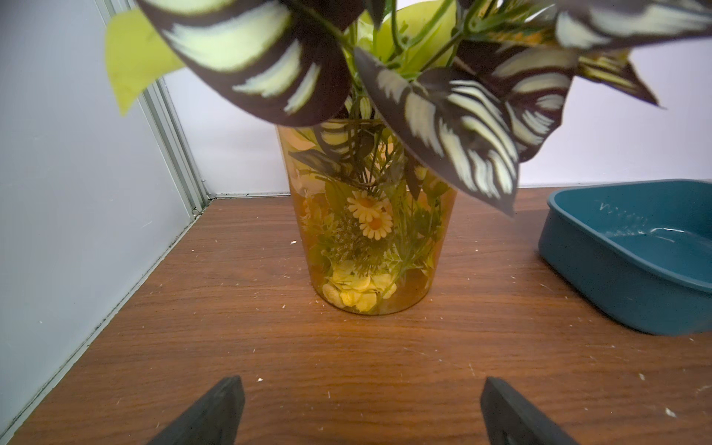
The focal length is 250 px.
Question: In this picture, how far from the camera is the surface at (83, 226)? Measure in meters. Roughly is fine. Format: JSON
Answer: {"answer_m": 0.28}

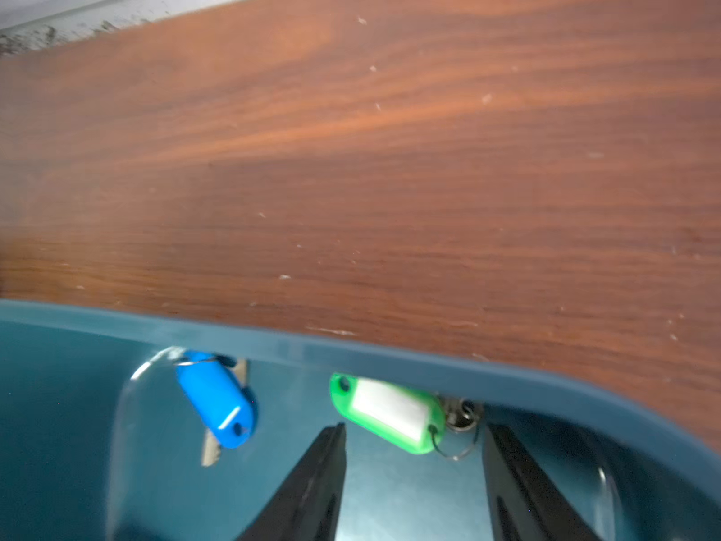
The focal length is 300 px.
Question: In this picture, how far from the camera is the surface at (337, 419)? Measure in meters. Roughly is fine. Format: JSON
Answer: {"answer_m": 0.13}

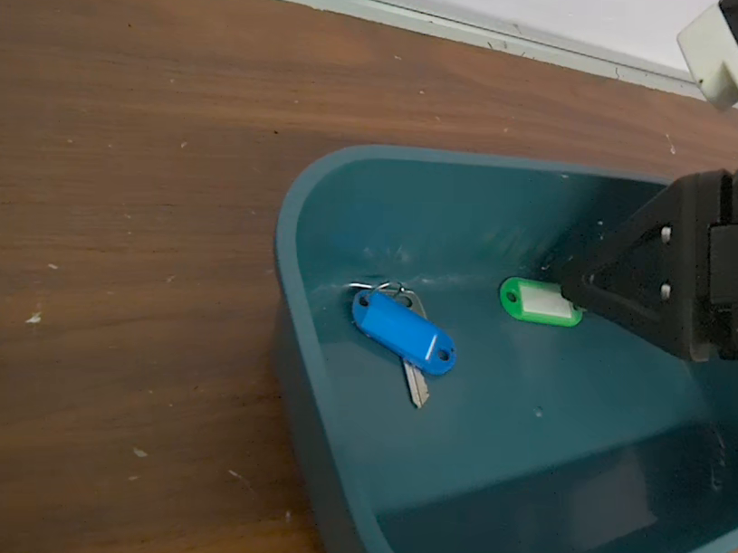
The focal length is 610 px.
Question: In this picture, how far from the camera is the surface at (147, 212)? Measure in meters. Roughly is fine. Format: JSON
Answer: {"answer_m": 0.27}

